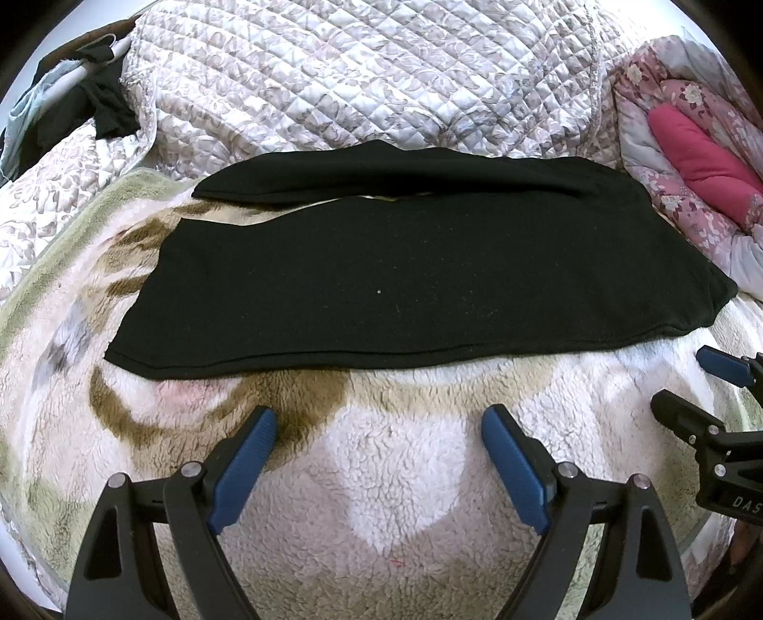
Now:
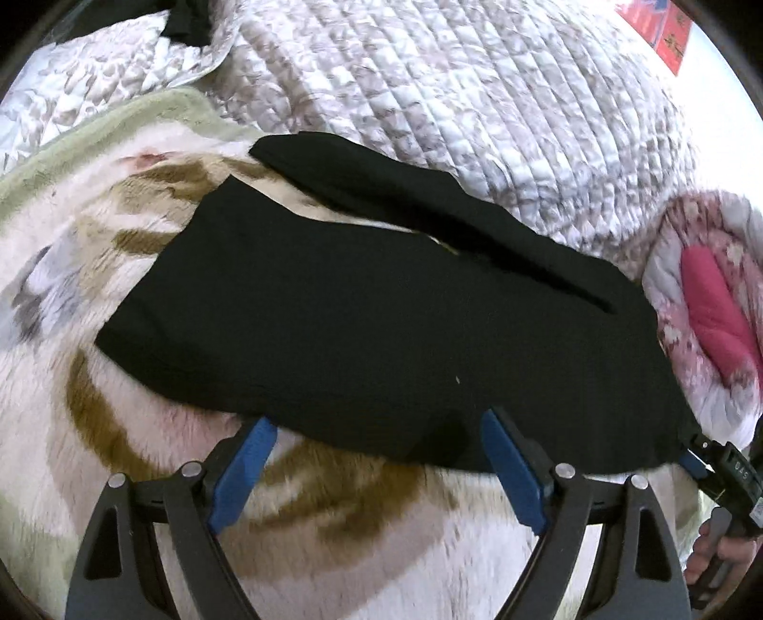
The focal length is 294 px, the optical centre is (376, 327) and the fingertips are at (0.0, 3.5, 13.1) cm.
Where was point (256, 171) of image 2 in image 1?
[202, 207]
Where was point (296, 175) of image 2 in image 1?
[236, 196]
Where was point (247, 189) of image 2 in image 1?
[196, 222]
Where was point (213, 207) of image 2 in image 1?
[172, 244]
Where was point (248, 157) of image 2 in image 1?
[193, 200]
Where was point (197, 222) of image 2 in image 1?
[163, 259]
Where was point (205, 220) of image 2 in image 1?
[169, 256]
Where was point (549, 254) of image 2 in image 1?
[501, 168]
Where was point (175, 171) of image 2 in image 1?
[140, 232]
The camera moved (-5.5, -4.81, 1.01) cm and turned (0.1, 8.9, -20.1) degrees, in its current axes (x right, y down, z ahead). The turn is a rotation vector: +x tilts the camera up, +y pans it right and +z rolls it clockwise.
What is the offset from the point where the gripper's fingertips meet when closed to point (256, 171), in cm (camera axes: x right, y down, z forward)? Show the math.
Match in image 1: (202, 207)
Lens distortion: too large to triangulate
Estimated depth: about 19.5 cm
Right of the camera: about -9.6 cm
Down from the camera: about -12.4 cm
Offset = (right, down, depth) - fingertips = (-9.6, -12.4, 19.5) - (0.0, 3.5, 13.1) = (-9.6, -15.9, 6.4) cm
Is that point where the fingertips would close? no
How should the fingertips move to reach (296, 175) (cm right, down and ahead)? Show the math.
Match in image 1: (236, 196)
Lens distortion: too large to triangulate
Estimated depth: about 21.2 cm
Right of the camera: about -6.6 cm
Down from the camera: about -12.6 cm
Offset = (right, down, depth) - fingertips = (-6.6, -12.6, 21.2) - (0.0, 3.5, 13.1) = (-6.6, -16.1, 8.1) cm
Is that point where the fingertips would close? no
